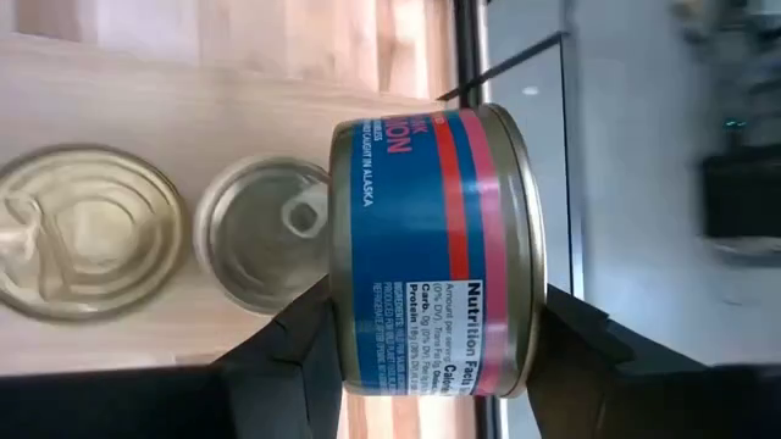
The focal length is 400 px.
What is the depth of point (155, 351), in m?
0.25
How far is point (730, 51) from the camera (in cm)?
272.5
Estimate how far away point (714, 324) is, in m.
2.47
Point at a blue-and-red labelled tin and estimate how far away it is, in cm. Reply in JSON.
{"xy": [437, 248], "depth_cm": 8.0}
